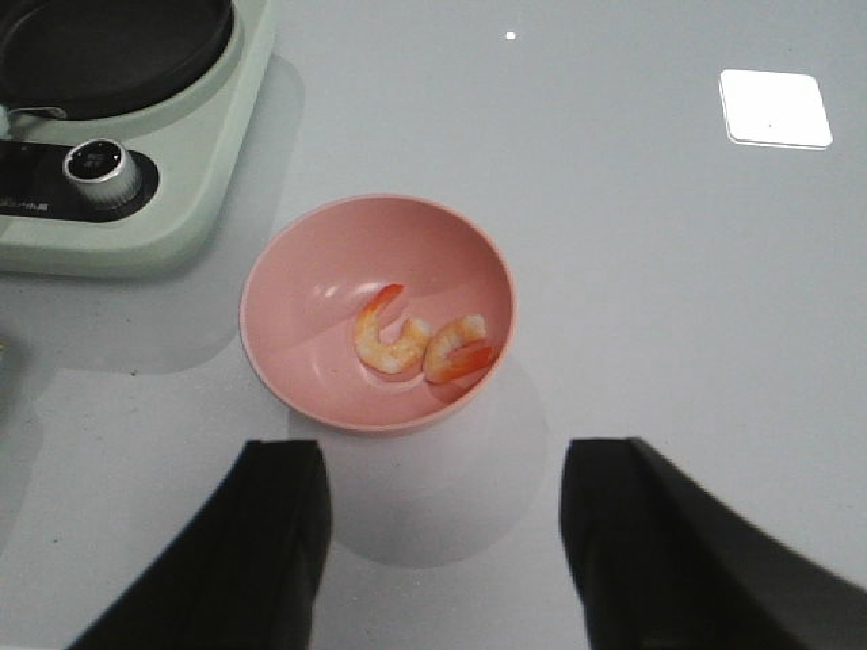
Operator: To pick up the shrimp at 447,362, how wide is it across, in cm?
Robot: 4 centimetres
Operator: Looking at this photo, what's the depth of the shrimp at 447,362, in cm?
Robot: 36 centimetres
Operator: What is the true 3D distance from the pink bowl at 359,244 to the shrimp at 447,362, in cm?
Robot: 8 centimetres
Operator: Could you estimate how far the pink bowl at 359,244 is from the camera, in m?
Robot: 0.37 metres
